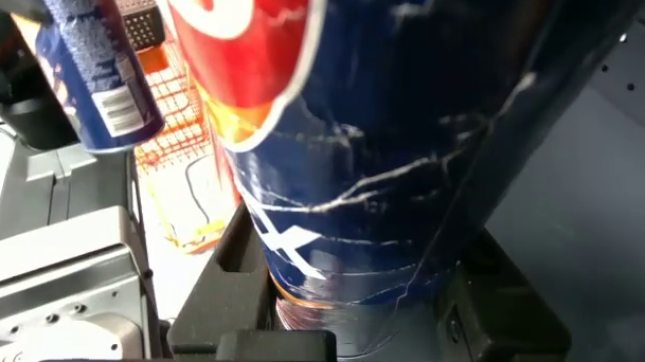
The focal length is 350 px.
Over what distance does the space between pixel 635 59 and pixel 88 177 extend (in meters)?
0.540

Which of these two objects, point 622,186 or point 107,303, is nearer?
point 622,186

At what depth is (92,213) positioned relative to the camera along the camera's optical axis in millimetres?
385

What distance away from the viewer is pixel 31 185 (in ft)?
1.352

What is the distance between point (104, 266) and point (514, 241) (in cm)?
37.6

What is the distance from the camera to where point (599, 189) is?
224mm

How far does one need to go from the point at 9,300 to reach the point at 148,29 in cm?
43.7

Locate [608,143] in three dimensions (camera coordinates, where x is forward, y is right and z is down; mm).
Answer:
(246, 205, -27)

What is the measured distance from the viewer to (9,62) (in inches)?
13.45

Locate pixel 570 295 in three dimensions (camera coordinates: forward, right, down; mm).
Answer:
(187, 135, 62)

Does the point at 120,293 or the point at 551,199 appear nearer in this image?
the point at 551,199

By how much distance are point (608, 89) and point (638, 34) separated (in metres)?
0.042

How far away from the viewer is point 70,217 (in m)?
0.382

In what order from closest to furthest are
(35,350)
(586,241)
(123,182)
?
1. (586,241)
2. (35,350)
3. (123,182)

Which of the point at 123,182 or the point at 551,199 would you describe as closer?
the point at 551,199

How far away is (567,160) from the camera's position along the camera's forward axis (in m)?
0.241

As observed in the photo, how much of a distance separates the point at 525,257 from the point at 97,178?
17.54 inches

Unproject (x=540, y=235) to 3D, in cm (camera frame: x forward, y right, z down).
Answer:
(20.9, 13.2, 3.3)

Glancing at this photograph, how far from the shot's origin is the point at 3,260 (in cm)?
35.1

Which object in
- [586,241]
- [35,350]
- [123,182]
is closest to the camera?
[586,241]

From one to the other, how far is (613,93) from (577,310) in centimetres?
18.3

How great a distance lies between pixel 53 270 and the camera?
34.8 cm

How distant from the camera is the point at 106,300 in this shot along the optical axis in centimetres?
35.2
